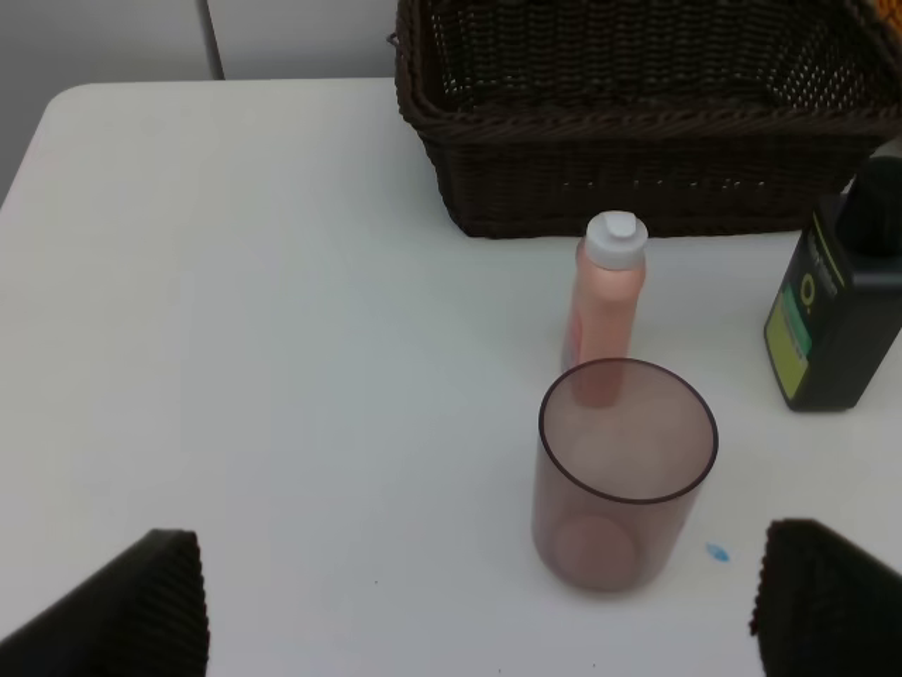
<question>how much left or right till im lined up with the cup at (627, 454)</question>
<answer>7.6 centimeters right.</answer>
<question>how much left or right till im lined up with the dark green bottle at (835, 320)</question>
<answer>17.4 centimeters right.</answer>
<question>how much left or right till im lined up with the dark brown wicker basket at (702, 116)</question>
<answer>12.8 centimeters right.</answer>
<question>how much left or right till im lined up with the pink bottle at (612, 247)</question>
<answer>6.8 centimeters right.</answer>
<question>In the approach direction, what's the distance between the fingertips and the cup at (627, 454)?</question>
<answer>About 24.2 centimeters.</answer>
